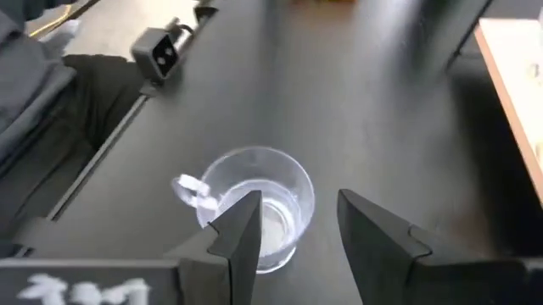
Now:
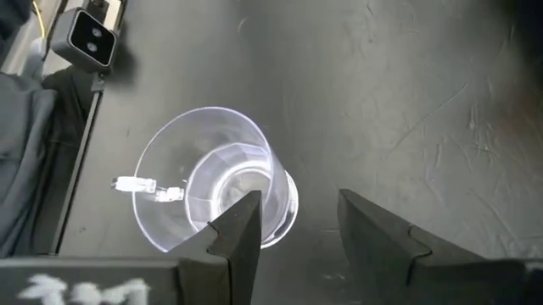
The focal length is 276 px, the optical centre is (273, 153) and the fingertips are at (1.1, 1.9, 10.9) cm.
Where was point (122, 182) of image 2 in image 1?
[184, 179]
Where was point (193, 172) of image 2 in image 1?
[231, 191]
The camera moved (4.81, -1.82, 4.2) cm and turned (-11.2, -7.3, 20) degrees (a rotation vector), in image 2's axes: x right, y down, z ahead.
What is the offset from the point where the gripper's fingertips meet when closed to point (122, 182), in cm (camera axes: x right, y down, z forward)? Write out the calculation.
In image 1: (184, 179)
Lens distortion: small
Corrected for the turn = (184, 179) rotated by (11.2, 7.3, -20) degrees = (226, 148)
Parallax in x = 226 − 122 = 104 px
Pixels from centre = 226 − 273 = -47 px
Depth = (focal length × move right − pixels from centre × move ahead) ÷ parallax = (276 × 4.81 − (-47) × 4.2) ÷ 104 = (1327.56 − (-197.4)) ÷ 104 = 1524.96 ÷ 104 = 14.7 cm
Right of the camera = (x − centre x) × depth ÷ focal length = (122 − 273) × 14.7 ÷ 276 = -8.0 cm
Down from the camera = (y − centre y) × depth ÷ focal length = (182 − 153) × 14.7 ÷ 276 = 1.5 cm
Offset = (right, down, depth) − fingertips = (-8.0, 1.5, 14.7) − (1.1, 1.9, 10.9) = (-9.1, -0.4, 3.8) cm
Is that point where the fingertips would close? no
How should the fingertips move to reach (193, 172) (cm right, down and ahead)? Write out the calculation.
In image 1: (231, 191)
Lens distortion: small
Corrected for the turn = (231, 191) rotated by (11.2, 7.3, -20) degrees = (272, 143)
Parallax in x = 272 − 193 = 79 px
Pixels from centre = 272 − 273 = -1 px
Depth = (focal length × move right − pixels from centre × move ahead) ÷ parallax = (276 × 4.81 − (-1) × 4.2) ÷ 79 = (1327.56 − (-4.2)) ÷ 79 = 1331.76 ÷ 79 = 16.9 cm
Right of the camera = (x − centre x) × depth ÷ focal length = (193 − 273) × 16.9 ÷ 276 = -4.9 cm
Down from the camera = (y − centre y) × depth ÷ focal length = (172 − 153) × 16.9 ÷ 276 = 1.2 cm
Offset = (right, down, depth) − fingertips = (-4.9, 1.2, 16.9) − (1.1, 1.9, 10.9) = (-6.0, -0.7, 6.0) cm
Is that point where the fingertips would close? no
